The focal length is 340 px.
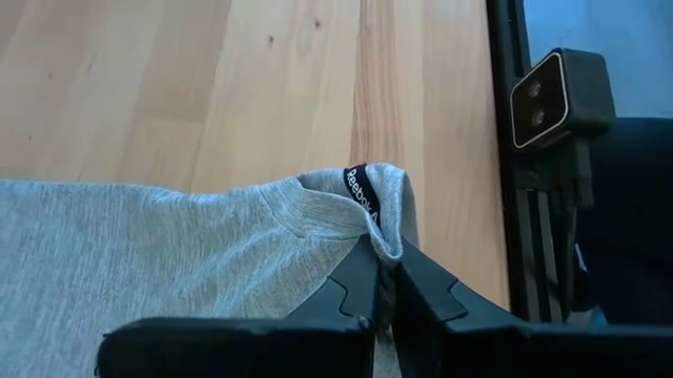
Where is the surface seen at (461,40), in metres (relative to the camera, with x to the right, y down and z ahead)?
(0.088, -0.110, 0.243)

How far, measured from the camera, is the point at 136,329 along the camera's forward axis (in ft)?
0.116

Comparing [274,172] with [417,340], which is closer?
[417,340]

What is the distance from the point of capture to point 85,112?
21.2cm

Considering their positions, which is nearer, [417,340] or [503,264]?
[417,340]

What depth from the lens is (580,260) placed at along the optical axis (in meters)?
0.183

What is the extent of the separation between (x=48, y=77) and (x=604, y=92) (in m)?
0.325

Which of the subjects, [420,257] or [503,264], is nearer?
[420,257]

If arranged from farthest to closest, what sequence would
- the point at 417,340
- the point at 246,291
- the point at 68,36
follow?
the point at 68,36
the point at 246,291
the point at 417,340

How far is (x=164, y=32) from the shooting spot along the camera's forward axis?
0.765 feet

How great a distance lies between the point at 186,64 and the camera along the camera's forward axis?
0.741ft

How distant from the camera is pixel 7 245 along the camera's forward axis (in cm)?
17.8

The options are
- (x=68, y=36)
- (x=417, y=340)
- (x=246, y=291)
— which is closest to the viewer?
(x=417, y=340)

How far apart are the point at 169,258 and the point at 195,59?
13.4 cm

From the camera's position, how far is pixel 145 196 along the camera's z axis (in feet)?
0.619

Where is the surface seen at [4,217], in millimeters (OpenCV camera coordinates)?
(-181, 14, 182)

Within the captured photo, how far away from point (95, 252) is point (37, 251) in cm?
2.9

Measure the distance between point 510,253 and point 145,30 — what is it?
0.279 m

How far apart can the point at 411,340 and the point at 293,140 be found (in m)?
0.159

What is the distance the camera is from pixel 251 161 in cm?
20.7

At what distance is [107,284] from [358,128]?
16.5 centimetres

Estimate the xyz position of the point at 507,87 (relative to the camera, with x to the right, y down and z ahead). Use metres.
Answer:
(0.112, -0.070, 0.226)

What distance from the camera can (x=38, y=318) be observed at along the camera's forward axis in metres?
0.169
